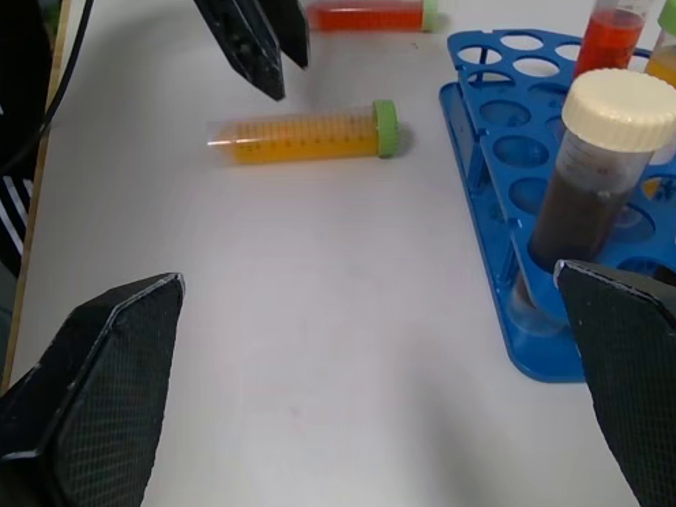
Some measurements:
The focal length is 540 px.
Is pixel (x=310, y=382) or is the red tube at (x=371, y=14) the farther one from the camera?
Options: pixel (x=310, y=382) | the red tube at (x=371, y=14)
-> the red tube at (x=371, y=14)
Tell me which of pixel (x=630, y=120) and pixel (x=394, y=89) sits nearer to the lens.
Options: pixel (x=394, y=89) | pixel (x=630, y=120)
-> pixel (x=630, y=120)
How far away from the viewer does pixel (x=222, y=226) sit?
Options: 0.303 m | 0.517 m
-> 0.303 m
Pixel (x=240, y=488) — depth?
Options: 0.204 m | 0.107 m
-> 0.204 m
